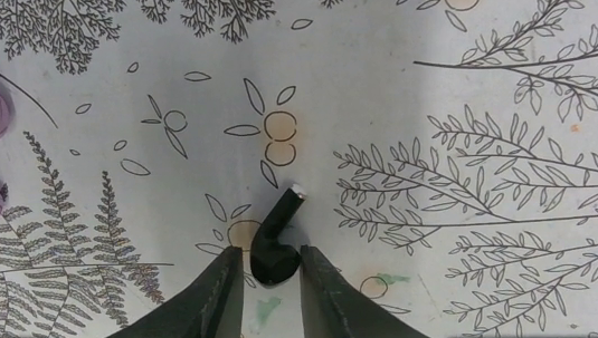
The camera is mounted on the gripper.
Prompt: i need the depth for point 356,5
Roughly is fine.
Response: about 5 inches

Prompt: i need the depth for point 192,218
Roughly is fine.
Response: about 6 inches

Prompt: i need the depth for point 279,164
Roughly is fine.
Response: about 6 inches

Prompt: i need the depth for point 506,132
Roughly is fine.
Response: about 5 inches

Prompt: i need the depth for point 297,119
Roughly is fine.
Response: about 6 inches

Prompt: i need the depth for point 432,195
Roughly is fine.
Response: about 6 inches

